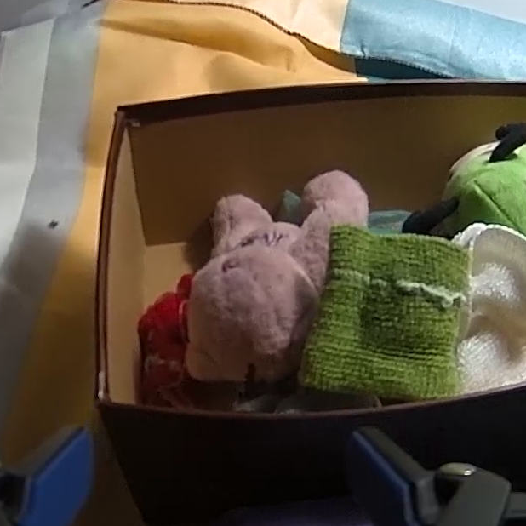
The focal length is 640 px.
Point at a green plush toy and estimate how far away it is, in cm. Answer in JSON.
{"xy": [504, 181], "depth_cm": 29.4}
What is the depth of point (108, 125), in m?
0.492
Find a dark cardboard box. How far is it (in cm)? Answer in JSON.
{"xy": [177, 155], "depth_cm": 37.7}
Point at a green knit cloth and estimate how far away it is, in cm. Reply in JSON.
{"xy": [385, 331], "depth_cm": 25.7}
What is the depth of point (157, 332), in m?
0.342
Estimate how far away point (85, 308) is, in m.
0.400
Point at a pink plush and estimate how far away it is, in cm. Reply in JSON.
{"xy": [253, 300], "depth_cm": 27.9}
